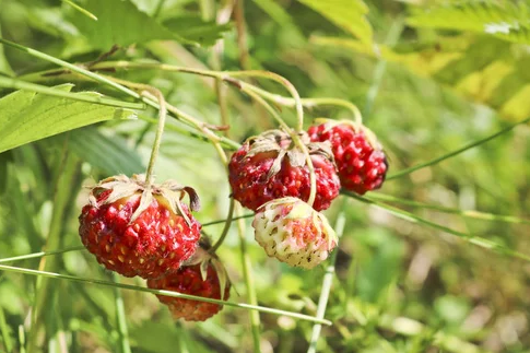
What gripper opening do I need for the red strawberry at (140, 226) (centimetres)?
1.4
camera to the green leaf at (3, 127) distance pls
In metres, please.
0.122
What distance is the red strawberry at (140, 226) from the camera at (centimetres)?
12.6
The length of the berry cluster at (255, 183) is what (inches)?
1.4
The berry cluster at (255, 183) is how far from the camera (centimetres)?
13.4
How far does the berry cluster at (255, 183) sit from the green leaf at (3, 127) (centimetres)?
3.2
